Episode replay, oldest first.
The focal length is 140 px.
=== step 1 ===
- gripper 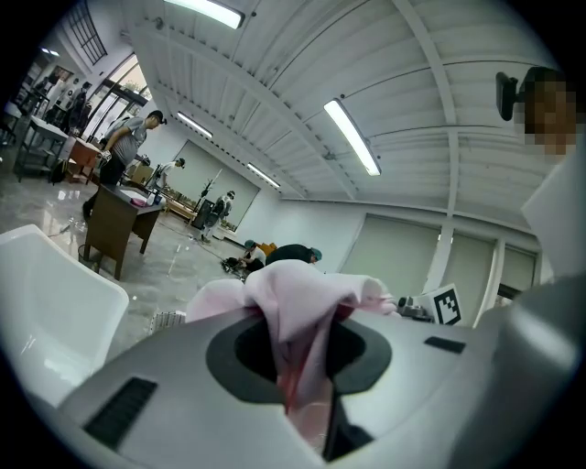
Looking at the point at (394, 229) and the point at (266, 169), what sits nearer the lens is the point at (394, 229).
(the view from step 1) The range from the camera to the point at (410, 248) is 2.0 m.
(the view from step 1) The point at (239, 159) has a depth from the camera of 4.3 m.
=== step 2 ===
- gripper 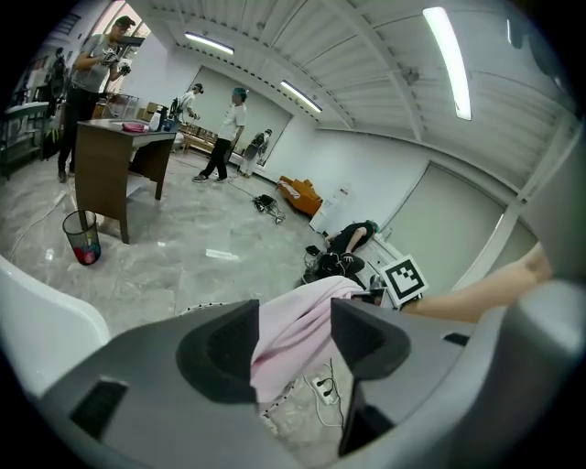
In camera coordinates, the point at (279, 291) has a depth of 1.2 m.
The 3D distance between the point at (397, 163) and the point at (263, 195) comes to 2.8 m.
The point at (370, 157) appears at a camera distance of 2.6 m.
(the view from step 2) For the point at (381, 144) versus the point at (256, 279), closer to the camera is the point at (256, 279).
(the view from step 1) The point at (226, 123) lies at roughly 2.6 m from the camera.
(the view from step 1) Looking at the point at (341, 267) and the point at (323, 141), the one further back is the point at (341, 267).
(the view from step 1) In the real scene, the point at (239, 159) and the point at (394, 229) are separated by 5.0 m, point to point.
